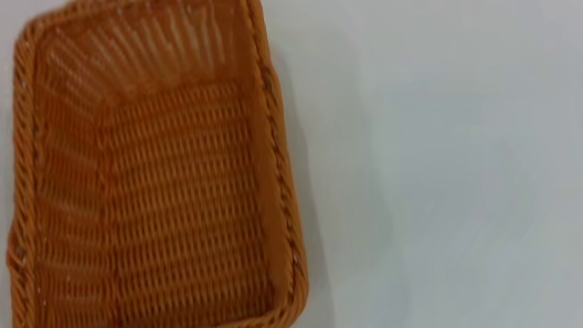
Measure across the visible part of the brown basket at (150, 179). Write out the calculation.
Real size ~ 19.9 cm
Edge pixels: (15, 189), (290, 167)
Size in pixels = sqrt((290 - 15)**2 + (189 - 167)**2) = 276 px
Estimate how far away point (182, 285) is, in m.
0.53
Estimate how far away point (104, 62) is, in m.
0.58
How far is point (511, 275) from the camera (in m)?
0.51
